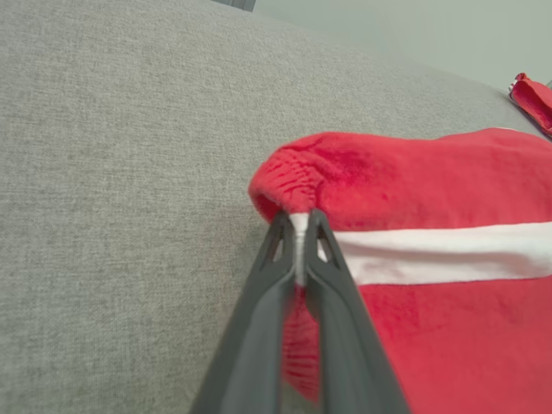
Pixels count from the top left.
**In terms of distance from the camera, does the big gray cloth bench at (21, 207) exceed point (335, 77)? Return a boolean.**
False

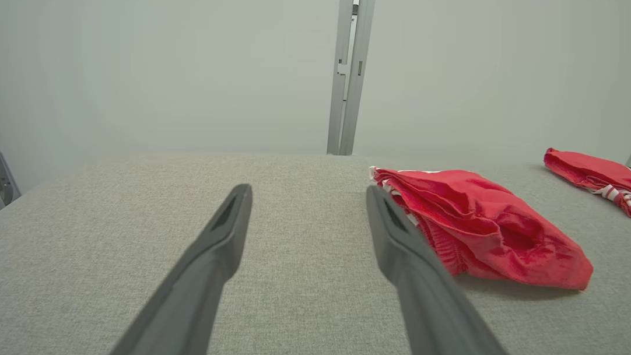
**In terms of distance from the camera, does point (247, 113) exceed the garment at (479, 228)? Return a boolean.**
True

